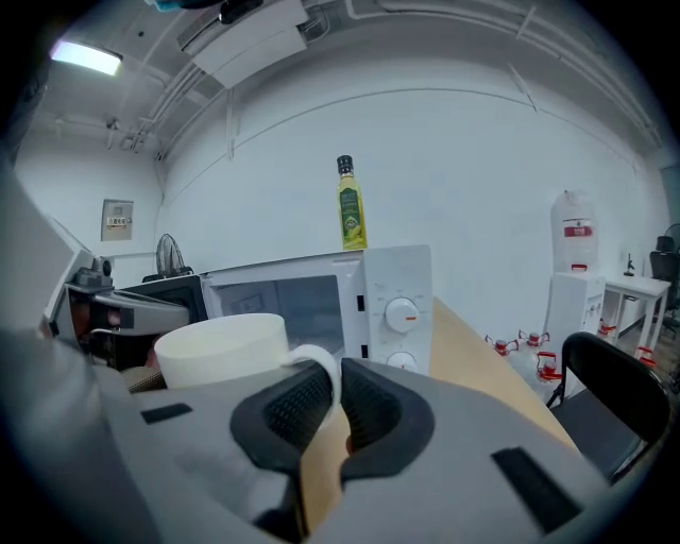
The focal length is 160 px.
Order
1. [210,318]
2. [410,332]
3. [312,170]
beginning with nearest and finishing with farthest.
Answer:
[410,332]
[210,318]
[312,170]

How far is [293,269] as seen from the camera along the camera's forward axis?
0.771ft

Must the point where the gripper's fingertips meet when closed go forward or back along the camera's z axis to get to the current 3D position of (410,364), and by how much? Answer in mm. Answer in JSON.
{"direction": "forward", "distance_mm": 69}

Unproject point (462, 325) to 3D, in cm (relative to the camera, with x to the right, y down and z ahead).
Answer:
(40.2, 16.2, 44.0)

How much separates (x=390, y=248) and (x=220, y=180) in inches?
65.11

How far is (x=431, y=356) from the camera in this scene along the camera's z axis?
1.065 feet

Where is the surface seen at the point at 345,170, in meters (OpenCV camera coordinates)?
(0.012, -0.218, 0.295)

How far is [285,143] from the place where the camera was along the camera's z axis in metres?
0.910

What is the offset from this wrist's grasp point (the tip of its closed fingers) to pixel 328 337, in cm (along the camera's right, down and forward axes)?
(-2.2, 10.6, 29.7)

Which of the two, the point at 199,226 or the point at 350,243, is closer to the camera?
the point at 350,243

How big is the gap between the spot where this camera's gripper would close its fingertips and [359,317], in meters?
0.126

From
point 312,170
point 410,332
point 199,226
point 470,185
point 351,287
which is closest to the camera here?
point 410,332

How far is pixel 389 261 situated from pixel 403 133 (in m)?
1.033

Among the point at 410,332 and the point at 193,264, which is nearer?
the point at 410,332

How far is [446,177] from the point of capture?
69.8 cm

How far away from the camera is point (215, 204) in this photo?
114.0 cm

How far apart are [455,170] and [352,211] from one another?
85.7 cm

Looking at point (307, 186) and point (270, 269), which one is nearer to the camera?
point (270, 269)

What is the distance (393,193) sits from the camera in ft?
2.577

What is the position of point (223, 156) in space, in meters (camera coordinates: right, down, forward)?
(-1.047, -1.079, 1.058)

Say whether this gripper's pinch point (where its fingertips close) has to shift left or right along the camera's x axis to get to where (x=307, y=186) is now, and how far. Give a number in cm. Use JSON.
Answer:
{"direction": "left", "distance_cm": 19.3}

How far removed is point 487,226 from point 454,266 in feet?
0.979

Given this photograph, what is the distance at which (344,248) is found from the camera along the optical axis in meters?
0.307

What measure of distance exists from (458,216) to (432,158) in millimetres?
353

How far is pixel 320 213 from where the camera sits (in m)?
0.906

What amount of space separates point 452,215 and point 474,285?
1.304 feet

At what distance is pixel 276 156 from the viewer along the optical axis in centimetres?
93.6
